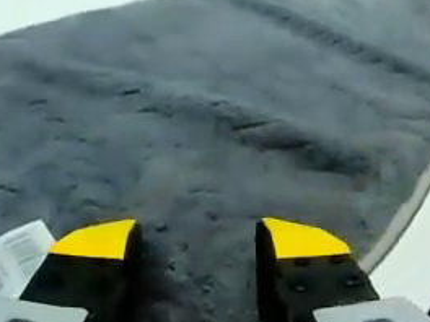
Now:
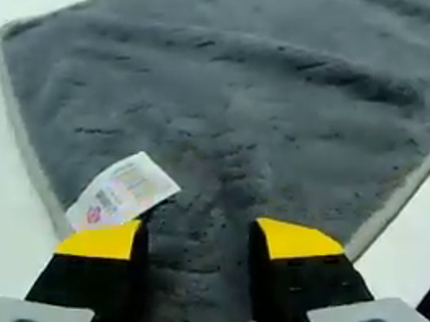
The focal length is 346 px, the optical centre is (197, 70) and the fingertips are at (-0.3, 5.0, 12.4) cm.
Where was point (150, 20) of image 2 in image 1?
[77, 60]
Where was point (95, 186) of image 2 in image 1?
out of view
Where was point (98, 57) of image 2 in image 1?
[16, 100]
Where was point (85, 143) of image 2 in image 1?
out of view
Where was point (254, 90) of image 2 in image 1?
[180, 152]
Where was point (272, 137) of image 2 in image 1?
[191, 215]
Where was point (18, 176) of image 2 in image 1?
out of view
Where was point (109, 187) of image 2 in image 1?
[0, 259]
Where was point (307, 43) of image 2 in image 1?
[248, 96]
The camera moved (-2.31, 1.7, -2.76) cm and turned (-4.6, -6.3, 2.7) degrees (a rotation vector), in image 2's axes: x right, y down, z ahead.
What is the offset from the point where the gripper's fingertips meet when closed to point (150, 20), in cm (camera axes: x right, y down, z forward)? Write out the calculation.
Same point in image 1: (77, 60)
Lens distortion: too large to triangulate
Depth ≈ 29.7 cm
Right of the camera = (x − centre x) × depth / focal length = (150 − 197) × 29.7 / 346 = -4.0 cm
Down from the camera = (y − centre y) × depth / focal length = (20 − 70) × 29.7 / 346 = -4.3 cm
From the fingertips = (right, down, depth) − fingertips = (-4.0, -4.3, 29.7) − (-0.3, 5.0, 12.4) = (-3.7, -9.3, 17.3) cm
Between the fingers? no
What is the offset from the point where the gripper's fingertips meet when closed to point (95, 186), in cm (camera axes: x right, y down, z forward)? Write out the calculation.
Same point in image 1: out of view, so can't triangulate
Depth ≈ 15.0 cm
Right of the camera ≈ -4.8 cm
Down from the camera ≈ 5.4 cm
From the fingertips = (right, down, depth) − fingertips = (-4.8, 5.4, 15.0) − (-0.3, 5.0, 12.4) = (-4.5, 0.4, 2.6) cm
Between the fingers? no
